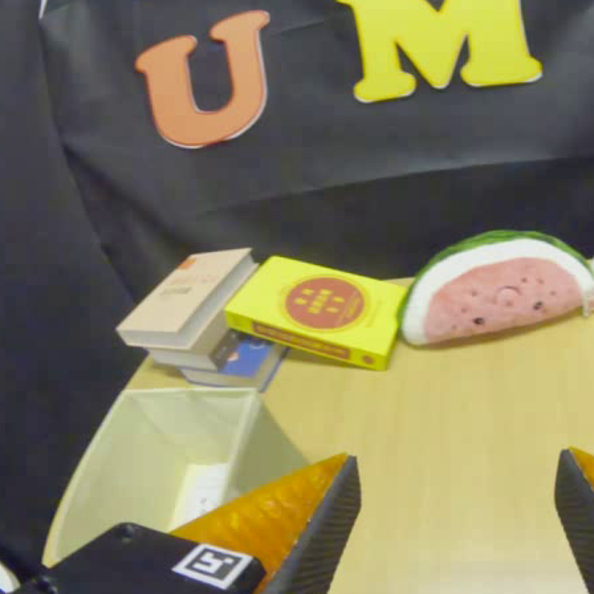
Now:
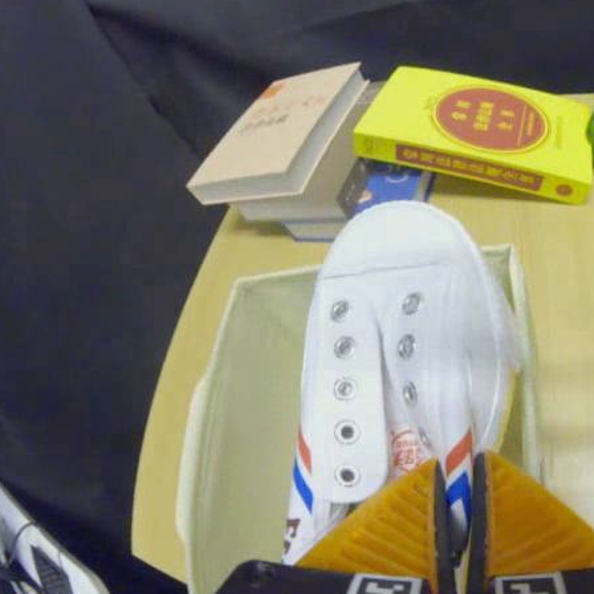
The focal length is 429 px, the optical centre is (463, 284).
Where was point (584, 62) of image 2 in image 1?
[430, 244]
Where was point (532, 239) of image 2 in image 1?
[341, 399]
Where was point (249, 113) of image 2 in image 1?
[168, 280]
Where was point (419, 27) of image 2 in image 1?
[300, 213]
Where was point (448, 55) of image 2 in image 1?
[318, 237]
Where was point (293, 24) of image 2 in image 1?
[210, 205]
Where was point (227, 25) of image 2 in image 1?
[164, 197]
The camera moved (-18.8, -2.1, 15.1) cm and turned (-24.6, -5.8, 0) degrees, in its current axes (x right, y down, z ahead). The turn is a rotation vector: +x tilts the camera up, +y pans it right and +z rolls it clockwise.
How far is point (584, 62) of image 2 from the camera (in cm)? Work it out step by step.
In image 1: (430, 244)
Lens distortion: too large to triangulate
Depth: about 61.3 cm
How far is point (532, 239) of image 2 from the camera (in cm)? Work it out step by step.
In image 1: (341, 399)
Lens distortion: too large to triangulate
Depth: about 44.8 cm
